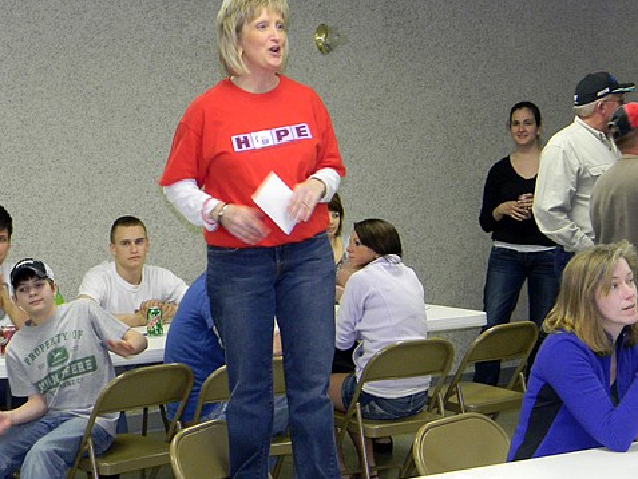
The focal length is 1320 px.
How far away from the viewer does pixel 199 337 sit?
16.2 ft

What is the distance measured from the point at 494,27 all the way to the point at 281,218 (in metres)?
5.25

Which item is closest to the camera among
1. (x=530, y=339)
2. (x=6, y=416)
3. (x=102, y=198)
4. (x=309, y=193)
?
(x=309, y=193)

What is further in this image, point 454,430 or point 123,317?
point 123,317

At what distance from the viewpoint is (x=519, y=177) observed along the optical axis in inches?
298

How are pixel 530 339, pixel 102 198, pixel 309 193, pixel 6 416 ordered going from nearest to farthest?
pixel 309 193 → pixel 6 416 → pixel 530 339 → pixel 102 198

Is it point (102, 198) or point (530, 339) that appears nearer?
point (530, 339)

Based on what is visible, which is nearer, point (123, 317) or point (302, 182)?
point (302, 182)

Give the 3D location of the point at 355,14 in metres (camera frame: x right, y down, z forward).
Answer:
(0.21, -1.31, 7.65)

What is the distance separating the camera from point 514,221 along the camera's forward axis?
24.4ft

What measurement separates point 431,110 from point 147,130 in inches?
74.2

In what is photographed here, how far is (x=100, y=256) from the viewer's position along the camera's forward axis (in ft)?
22.5

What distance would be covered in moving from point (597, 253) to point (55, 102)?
12.6ft

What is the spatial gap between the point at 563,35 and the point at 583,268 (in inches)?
208

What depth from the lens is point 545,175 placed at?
6409mm

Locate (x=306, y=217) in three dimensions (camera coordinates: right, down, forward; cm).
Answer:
(-3, -5, 327)

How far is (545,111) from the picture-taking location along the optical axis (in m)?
8.48

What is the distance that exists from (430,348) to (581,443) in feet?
5.61

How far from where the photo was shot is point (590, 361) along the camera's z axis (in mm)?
3412

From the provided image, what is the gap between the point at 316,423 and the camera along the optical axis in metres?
3.44

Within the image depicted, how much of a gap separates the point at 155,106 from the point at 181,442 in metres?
3.84

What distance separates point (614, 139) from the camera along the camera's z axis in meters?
5.58

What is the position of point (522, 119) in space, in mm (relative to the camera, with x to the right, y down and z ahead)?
(1162, -684, 7547)
